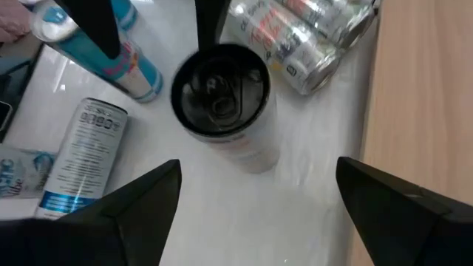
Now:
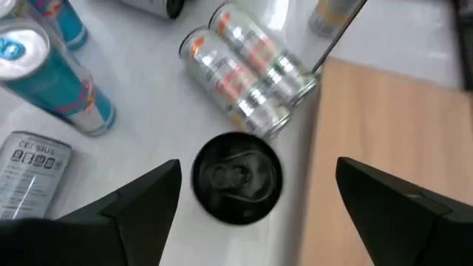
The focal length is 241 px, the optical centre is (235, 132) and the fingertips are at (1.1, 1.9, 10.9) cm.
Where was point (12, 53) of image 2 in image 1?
[58, 17]
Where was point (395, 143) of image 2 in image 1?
out of view
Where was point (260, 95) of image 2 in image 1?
[301, 33]
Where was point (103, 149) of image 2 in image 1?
[154, 115]
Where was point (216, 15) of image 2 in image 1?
out of view
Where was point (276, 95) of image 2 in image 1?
[322, 34]
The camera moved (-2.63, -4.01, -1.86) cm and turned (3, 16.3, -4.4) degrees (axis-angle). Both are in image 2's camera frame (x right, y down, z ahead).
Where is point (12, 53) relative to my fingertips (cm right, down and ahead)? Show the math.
In image 1: (58, 17)
Lens distortion: small
Corrected for the turn = (58, 17) rotated by (-3, -16.3, 4.4) degrees = (-58, -20)
Parallax in y = -20 - 53 = -73 px
Pixels from centre = -20 - 132 = -152 px
Depth = (focal length · move down - pixels from centre · move ahead) / parallax = (241 · (-4.01) - (-152) · (-1.86)) / (-73) = (-966.41 - 282.72) / (-73) = -1249.13 / (-73) = 17.1 cm
Right of the camera ≈ -16.0 cm
Down from the camera ≈ -5.6 cm
From the fingertips = (right, down, depth) - fingertips = (-16.0, -5.6, 17.1) - (1.1, 1.9, 10.9) = (-17.1, -7.5, 6.2) cm
Would the fingertips close on that exact spot? no
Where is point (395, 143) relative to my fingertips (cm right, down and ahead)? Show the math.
In image 1: out of view, so can't triangulate
Depth by eye ≈ 27.7 cm
Right of the camera ≈ 18.7 cm
Down from the camera ≈ 1.3 cm
From the fingertips = (right, down, depth) - fingertips = (18.7, 1.3, 27.7) - (1.1, 1.9, 10.9) = (17.6, -0.6, 16.8) cm
Would the fingertips close on that exact spot? no
